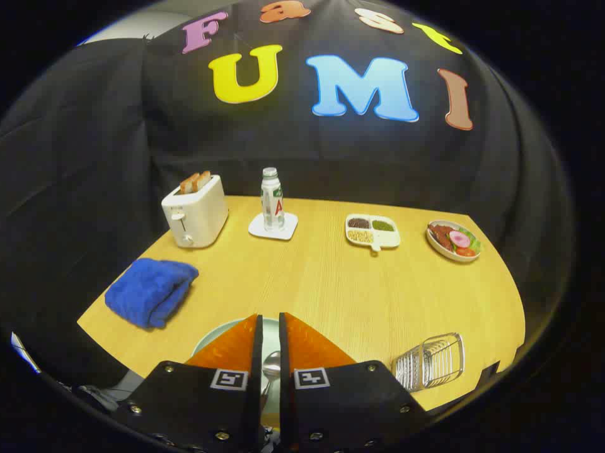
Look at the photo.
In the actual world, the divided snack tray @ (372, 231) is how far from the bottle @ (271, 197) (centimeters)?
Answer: approx 31.2 cm
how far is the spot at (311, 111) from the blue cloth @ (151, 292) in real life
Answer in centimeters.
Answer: Estimated: 77.1 cm.
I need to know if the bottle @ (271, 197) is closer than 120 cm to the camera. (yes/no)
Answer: yes
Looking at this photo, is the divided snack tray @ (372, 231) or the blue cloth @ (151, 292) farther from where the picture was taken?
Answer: The divided snack tray, it's more distant.
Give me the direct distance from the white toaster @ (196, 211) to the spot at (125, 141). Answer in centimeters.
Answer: Somewhere around 65.7 cm.
